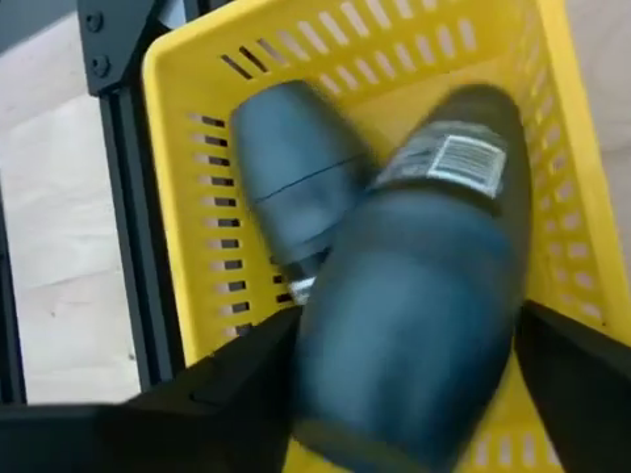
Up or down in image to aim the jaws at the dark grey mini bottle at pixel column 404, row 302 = up
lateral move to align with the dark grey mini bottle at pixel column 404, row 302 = 4 mm left
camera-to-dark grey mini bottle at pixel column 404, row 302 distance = 76 mm
